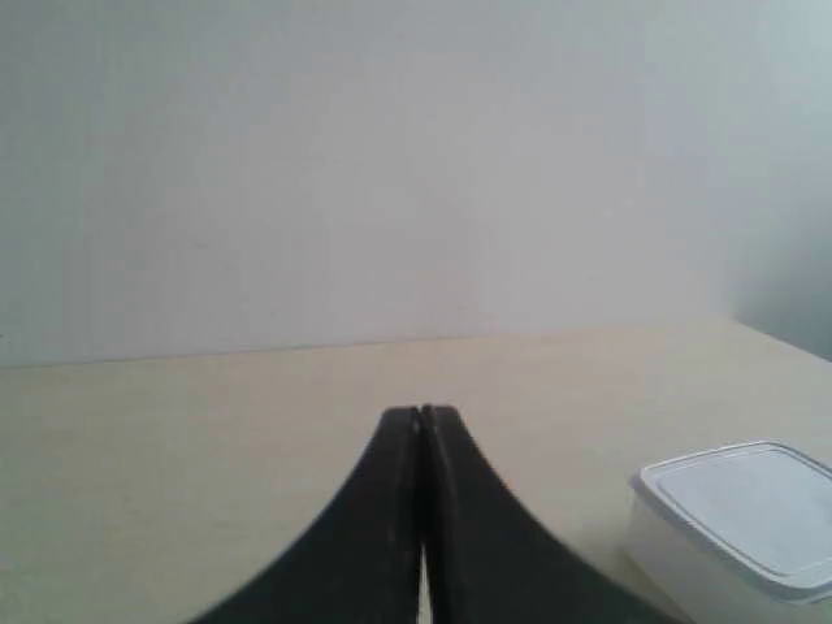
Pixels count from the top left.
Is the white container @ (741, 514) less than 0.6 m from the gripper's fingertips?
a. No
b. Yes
b
